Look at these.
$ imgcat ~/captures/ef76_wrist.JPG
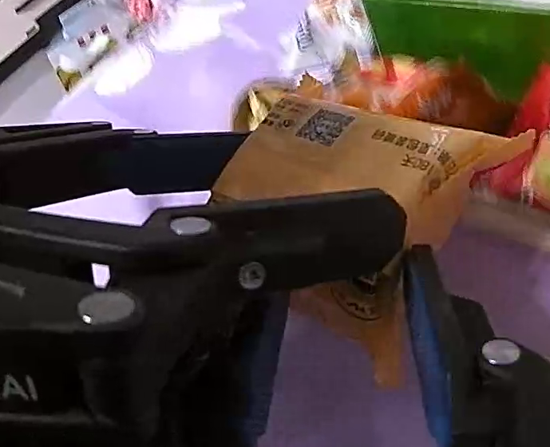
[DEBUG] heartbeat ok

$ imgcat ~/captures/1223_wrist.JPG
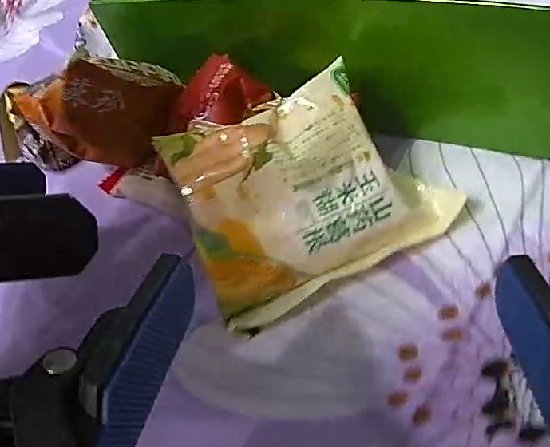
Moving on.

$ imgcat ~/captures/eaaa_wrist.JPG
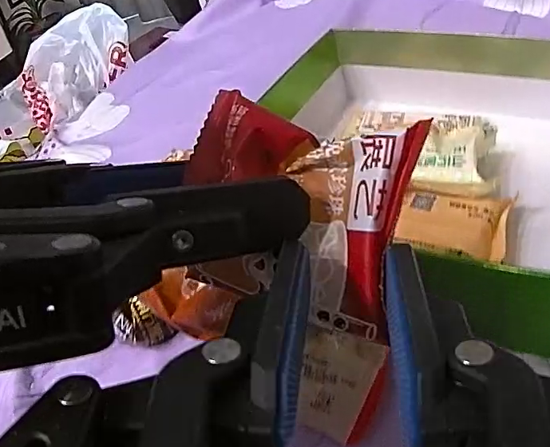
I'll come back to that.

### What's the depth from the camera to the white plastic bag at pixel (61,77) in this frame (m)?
0.810

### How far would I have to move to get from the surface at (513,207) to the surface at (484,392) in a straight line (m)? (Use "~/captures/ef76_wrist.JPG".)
0.138

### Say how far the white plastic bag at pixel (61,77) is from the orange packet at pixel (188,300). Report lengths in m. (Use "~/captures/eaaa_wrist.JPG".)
0.731

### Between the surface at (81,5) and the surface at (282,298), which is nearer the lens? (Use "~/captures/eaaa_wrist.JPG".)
surface at (282,298)

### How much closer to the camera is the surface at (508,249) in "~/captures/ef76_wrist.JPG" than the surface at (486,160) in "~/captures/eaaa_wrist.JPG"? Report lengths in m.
0.133

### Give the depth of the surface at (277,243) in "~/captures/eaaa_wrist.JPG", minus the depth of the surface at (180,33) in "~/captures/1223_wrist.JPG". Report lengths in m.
-0.103

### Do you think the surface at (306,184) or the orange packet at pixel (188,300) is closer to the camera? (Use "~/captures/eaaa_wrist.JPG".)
surface at (306,184)

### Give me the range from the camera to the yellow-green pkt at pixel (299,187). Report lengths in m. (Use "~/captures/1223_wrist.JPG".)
0.170

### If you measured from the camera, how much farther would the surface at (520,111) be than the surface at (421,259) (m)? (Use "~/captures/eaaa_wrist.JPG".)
0.133

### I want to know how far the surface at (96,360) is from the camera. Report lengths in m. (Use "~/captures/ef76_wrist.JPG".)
0.054

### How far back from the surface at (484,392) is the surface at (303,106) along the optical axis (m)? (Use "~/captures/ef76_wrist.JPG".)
0.069

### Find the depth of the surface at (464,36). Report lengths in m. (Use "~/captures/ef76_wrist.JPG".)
0.202

